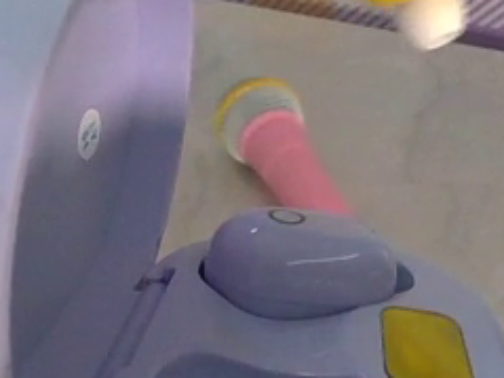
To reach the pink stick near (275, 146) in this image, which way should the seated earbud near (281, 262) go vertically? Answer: up
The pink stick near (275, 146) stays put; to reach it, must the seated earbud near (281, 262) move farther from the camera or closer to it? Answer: farther
